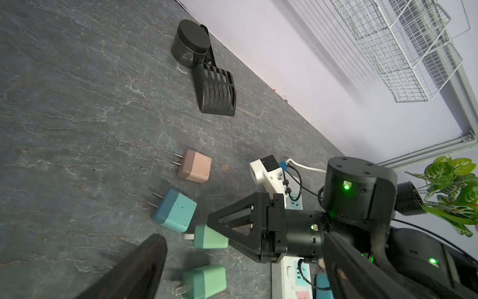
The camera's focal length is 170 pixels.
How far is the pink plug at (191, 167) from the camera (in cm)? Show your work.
Real size ≈ 4.3 cm
Opposite edges: (187, 179), (197, 152)
Apparent size = √((197 − 187)² + (179 − 152)²) = 29 px
Distance from the camera = focal length × real size / apparent size = 170 × 4.3 / 29 = 25.2 cm
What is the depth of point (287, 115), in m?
0.575
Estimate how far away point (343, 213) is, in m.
0.179
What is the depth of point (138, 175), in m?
0.236
